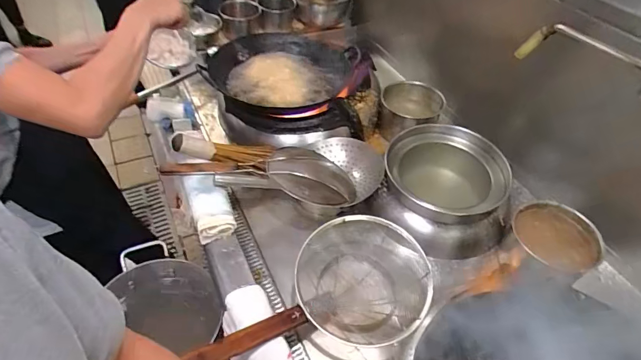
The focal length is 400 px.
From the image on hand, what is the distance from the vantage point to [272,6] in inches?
62.18

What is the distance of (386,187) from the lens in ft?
3.405

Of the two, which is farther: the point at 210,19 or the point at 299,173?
the point at 210,19

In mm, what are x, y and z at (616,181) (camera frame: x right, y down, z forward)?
(775, 3, 1035)

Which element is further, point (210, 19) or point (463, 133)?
point (210, 19)

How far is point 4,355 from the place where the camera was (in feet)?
0.742

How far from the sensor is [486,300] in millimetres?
720

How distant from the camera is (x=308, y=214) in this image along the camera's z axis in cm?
106.9

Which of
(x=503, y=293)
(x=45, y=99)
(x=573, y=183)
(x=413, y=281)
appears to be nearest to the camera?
(x=45, y=99)

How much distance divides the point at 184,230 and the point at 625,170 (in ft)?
5.333

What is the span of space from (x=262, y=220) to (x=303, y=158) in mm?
201

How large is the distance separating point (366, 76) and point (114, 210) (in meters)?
0.830

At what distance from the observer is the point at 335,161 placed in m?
1.144

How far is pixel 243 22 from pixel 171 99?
20.13 inches

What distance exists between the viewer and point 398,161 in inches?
43.26

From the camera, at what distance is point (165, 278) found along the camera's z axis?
1048mm

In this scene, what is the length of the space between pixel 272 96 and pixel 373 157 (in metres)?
0.360

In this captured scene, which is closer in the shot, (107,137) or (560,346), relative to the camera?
(560,346)

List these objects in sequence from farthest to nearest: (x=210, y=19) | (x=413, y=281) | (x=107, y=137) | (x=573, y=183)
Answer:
(x=107, y=137)
(x=210, y=19)
(x=573, y=183)
(x=413, y=281)

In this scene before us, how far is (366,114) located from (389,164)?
0.657ft

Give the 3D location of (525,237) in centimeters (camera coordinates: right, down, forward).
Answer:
(49.2, 13.9, 95.0)

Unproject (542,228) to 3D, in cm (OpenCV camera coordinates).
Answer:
(52.5, 11.6, 93.6)

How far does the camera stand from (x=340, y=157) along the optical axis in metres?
1.139
